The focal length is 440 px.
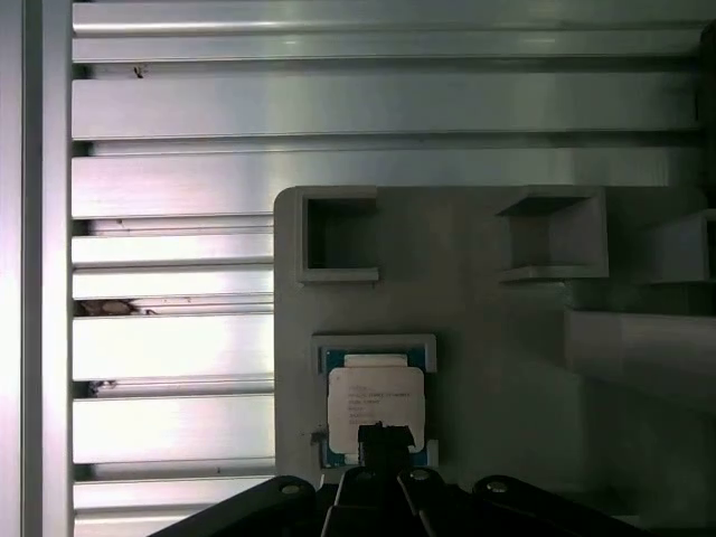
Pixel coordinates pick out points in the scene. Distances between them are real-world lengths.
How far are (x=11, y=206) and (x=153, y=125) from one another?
0.080 m

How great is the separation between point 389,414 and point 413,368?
0.023 meters

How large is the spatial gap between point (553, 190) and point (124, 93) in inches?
8.26

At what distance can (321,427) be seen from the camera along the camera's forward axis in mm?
209

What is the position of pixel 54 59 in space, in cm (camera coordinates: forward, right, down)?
(22.1, -15.3, -10.8)

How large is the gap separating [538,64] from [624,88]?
4.6 centimetres

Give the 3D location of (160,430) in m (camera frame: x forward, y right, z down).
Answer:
(0.215, -0.096, 0.076)

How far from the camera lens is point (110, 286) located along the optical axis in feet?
0.714

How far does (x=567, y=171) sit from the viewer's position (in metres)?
0.224

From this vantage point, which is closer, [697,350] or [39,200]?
[697,350]

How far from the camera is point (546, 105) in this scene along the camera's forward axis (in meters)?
0.226

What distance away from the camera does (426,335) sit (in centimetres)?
20.2

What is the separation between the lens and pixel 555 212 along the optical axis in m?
0.207

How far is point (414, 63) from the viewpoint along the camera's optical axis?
227 mm

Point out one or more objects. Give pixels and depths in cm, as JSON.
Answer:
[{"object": "ribbed aluminium table", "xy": [168, 224], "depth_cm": 22.0}, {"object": "cpu", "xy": [376, 392], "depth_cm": 19.7}]

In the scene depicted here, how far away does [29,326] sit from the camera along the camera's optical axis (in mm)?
214

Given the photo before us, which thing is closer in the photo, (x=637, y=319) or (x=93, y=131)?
(x=637, y=319)

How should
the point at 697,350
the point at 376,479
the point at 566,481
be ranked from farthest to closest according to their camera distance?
the point at 566,481
the point at 697,350
the point at 376,479
